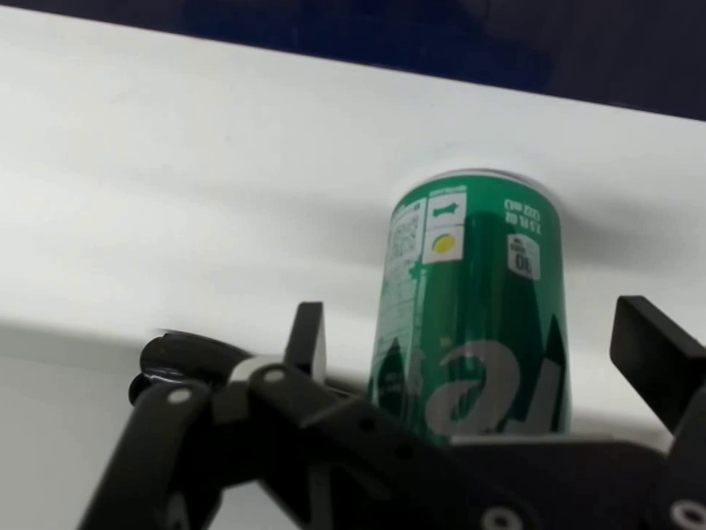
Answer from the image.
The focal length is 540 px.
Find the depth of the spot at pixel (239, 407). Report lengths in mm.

109 mm

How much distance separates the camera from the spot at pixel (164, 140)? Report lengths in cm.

18.0 cm

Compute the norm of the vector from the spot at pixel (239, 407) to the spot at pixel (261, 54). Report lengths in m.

0.093 m

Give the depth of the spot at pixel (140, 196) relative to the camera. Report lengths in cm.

21.0 cm

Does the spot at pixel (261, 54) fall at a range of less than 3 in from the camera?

no

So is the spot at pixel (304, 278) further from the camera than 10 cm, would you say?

yes

